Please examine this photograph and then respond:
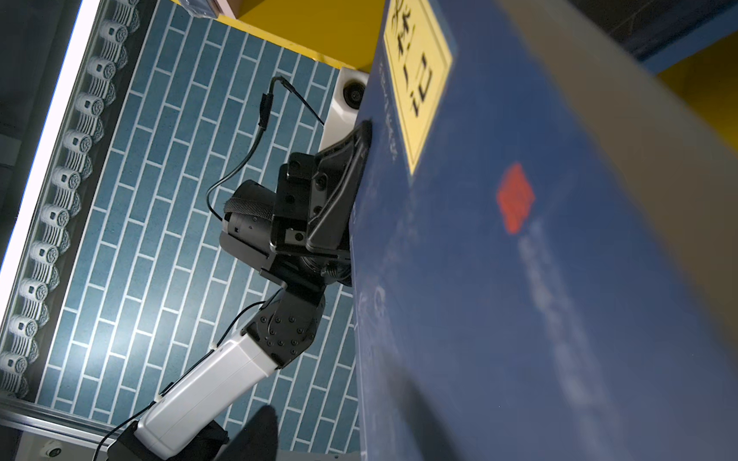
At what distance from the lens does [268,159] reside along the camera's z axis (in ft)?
2.24

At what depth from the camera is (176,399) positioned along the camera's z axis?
284 mm

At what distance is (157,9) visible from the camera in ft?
2.23

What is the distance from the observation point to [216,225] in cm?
66.5

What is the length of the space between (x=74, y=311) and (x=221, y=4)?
0.75 m

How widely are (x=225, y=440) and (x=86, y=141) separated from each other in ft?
2.24

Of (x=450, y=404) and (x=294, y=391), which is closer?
(x=450, y=404)

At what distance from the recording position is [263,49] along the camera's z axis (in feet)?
2.27

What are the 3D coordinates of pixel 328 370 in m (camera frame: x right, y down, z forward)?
(-0.096, 0.310, 0.664)

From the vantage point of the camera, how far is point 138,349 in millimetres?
641

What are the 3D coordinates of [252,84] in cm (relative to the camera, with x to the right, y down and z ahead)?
(-26.3, -30.7, 68.7)

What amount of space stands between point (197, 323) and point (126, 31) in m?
0.62

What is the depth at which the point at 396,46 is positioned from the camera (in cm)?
11.2

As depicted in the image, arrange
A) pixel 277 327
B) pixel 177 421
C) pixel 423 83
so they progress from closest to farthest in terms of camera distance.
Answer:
1. pixel 423 83
2. pixel 277 327
3. pixel 177 421

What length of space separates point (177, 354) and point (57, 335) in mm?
254

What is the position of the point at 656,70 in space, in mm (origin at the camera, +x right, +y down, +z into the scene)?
(152, -79, 158)

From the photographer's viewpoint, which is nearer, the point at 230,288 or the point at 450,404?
the point at 450,404

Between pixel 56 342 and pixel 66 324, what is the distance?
0.135ft

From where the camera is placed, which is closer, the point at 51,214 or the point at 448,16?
the point at 448,16

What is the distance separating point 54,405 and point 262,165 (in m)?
0.67

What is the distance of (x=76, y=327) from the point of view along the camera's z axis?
63.4 cm

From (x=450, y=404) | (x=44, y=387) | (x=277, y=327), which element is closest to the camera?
(x=450, y=404)

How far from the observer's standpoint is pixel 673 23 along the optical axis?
138 mm
